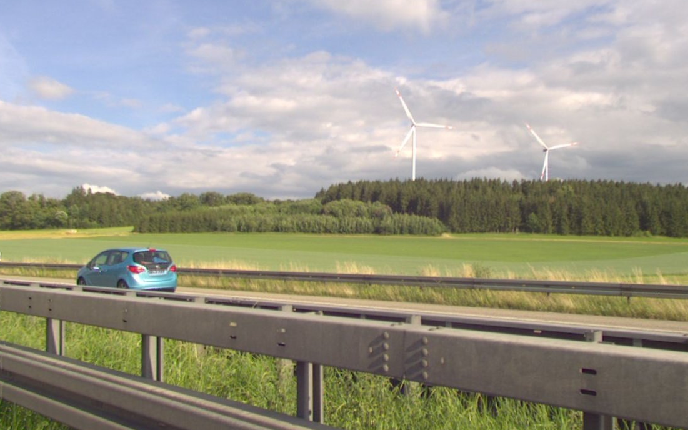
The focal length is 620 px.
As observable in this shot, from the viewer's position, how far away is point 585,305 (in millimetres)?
15428

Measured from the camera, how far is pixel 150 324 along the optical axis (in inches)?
534

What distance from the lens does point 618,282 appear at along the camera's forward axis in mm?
16049

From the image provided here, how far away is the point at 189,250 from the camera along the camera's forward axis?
1738 centimetres

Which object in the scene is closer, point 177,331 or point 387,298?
point 177,331

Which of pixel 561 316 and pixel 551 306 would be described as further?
pixel 551 306

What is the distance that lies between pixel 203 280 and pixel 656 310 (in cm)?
1120

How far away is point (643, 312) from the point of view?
46.9ft

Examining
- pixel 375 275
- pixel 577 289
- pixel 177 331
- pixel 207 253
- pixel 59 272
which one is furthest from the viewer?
pixel 59 272

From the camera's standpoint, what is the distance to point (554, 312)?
51.0 feet

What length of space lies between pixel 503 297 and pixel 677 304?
13.7ft

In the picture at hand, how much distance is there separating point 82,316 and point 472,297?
33.8 feet

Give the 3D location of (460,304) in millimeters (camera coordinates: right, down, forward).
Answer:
(3274, 2433, 17413)

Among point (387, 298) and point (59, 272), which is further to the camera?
point (59, 272)

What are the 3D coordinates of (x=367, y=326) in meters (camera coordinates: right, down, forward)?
(0.48, 2.25, 12.89)

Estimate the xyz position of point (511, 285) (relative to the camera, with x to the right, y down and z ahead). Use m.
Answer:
(4.53, 1.86, 16.83)

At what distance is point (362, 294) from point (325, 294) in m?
1.44

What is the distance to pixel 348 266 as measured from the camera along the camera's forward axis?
2109 centimetres

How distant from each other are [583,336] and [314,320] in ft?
18.3

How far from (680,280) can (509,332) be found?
19.6 feet

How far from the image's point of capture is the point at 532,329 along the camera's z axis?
39.5ft

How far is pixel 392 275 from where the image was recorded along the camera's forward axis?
1991 centimetres

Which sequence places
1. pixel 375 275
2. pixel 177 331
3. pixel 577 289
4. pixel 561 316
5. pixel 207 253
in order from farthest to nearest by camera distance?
pixel 375 275 → pixel 207 253 → pixel 577 289 → pixel 561 316 → pixel 177 331
